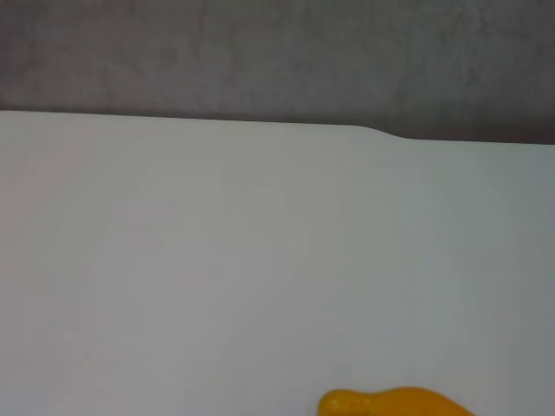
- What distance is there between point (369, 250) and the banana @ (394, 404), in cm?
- 14cm
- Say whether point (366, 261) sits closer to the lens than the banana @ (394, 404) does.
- no
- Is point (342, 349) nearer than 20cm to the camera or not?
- no
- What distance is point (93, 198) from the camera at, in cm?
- 42cm
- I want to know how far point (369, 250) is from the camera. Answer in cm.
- 39cm
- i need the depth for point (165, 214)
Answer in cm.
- 41cm
